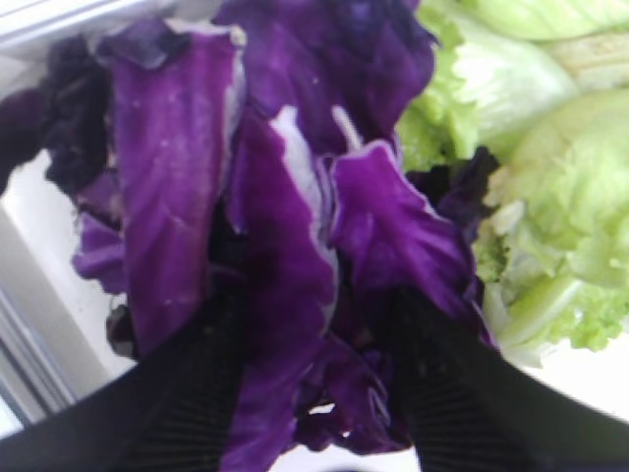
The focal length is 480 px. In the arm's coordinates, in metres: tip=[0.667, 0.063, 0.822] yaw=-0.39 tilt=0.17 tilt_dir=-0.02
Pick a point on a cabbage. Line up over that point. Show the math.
Cabbage: at (286, 296)
Going straight down, the gripper lands at: (319, 324)
Offset right in the picture: about -0.009 m
Offset up in the picture: about 0.011 m
Picture right, in the arm's axes = (cos(yaw), sin(yaw)) = (cos(-0.39), sin(-0.39)) = (0.925, -0.380)
Picture up, in the arm's axes = (-sin(yaw), cos(yaw)) = (0.380, 0.925)
Move = offset right * picture right + offset up * picture up = -0.009 * (0.925, -0.380) + 0.011 * (0.380, 0.925) = (-0.004, 0.014) m
Target = tip + move = (0.667, 0.063) + (-0.004, 0.014) = (0.663, 0.077) m
Distance to move = sqrt((-0.004)^2 + 0.014^2) = 0.015 m
Already lined up (within 0.02 m)? 0.015 < 0.02, so yes
